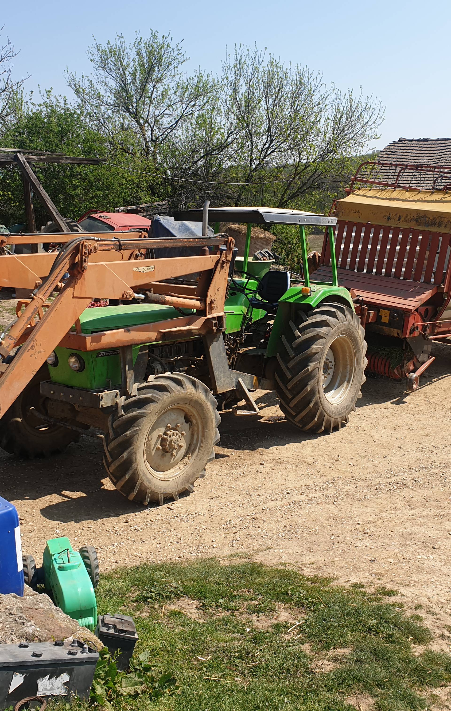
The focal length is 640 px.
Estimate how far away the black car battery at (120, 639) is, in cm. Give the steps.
Opposite edges: (108, 613), (125, 670)
Real size ≈ 27.6 cm
Apparent size = √((125 - 108)² + (670 - 613)²) = 59 px
Depth = focal length × real size / apparent size = 640 × 27.6 / 59 = 299.4 cm
